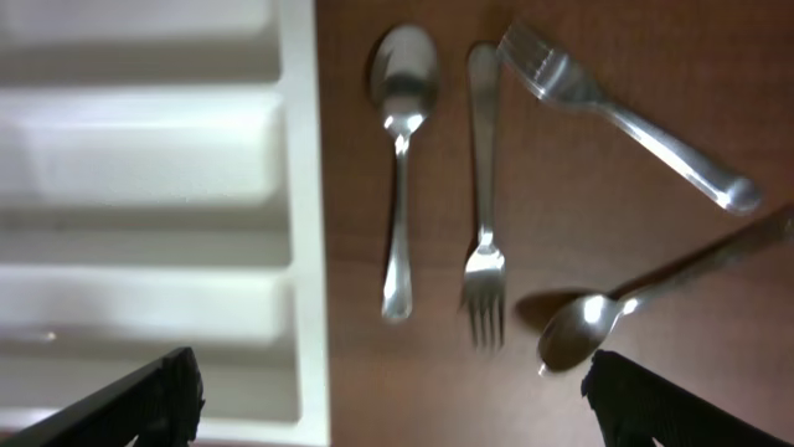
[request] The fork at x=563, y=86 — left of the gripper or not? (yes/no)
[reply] No
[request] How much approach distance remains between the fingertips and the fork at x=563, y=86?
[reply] Approx. 19.0 centimeters
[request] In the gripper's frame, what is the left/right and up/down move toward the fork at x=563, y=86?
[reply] Right: 10.4 centimeters and up: 4.5 centimeters
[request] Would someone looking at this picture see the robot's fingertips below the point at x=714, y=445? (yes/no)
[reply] No
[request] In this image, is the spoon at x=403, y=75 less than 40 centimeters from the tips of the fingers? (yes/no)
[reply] Yes
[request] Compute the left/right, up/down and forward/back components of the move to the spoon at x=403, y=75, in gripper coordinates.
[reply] Right: 0.5 centimeters, up: 5.0 centimeters and forward: 19.8 centimeters
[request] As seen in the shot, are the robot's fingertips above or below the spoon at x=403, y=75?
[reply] Below
